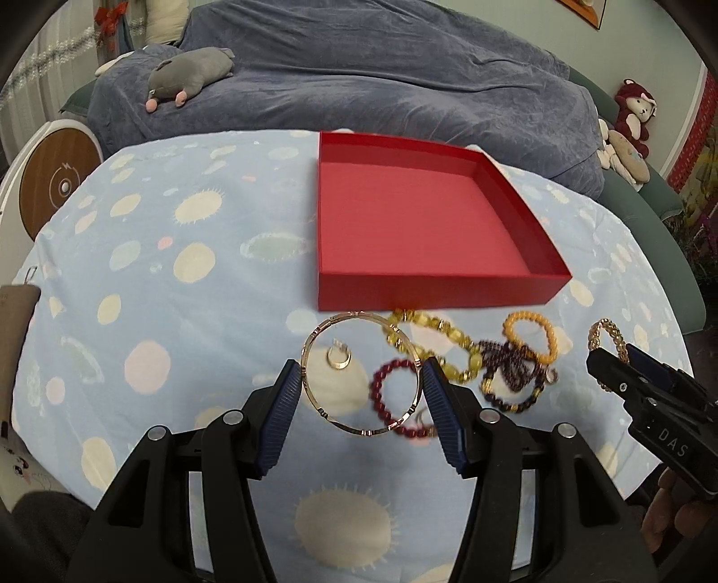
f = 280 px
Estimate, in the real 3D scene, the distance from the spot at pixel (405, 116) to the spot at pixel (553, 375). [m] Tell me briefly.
Close to 0.841 metres.
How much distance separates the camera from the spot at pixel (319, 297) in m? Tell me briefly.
About 0.200 metres.
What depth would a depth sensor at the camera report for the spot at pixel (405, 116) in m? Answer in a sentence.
The spot at pixel (405, 116) sits about 0.748 metres away.
